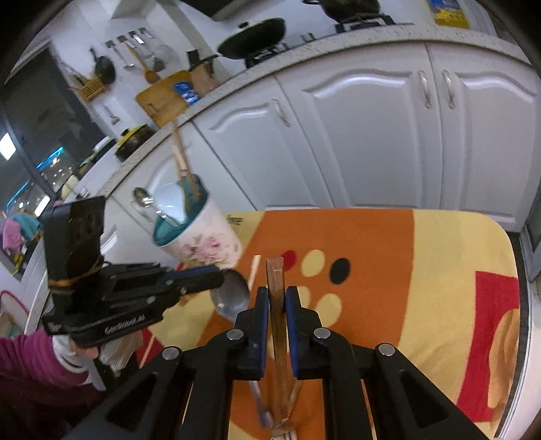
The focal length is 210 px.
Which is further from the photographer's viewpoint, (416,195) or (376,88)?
(416,195)

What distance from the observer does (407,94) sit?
1.149 feet

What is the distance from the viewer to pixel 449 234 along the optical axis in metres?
0.189

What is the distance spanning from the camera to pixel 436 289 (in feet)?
0.545

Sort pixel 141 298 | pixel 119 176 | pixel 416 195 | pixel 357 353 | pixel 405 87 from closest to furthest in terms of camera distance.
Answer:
1. pixel 357 353
2. pixel 141 298
3. pixel 405 87
4. pixel 119 176
5. pixel 416 195

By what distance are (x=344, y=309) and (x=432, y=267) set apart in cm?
11.4

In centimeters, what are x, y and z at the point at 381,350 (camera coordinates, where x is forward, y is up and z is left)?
(6.4, -4.2, -4.2)

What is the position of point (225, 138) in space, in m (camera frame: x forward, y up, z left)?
(0.783, 0.425, 0.195)

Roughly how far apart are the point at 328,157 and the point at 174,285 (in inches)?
25.99

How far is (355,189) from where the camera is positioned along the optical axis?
0.726 metres

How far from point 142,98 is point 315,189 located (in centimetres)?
102.4

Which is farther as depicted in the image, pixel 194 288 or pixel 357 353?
pixel 194 288

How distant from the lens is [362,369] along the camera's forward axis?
6.1cm

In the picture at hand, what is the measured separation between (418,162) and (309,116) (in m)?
0.370

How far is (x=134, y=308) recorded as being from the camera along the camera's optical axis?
12.1 centimetres

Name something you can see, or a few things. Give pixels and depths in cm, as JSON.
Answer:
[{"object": "silver metal spoon", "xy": [232, 294], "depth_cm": 19.8}, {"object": "dark brownish-handled fork", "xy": [276, 305], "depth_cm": 11.6}]

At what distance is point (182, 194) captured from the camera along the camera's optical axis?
1.060ft

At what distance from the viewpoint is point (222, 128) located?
74.0 cm
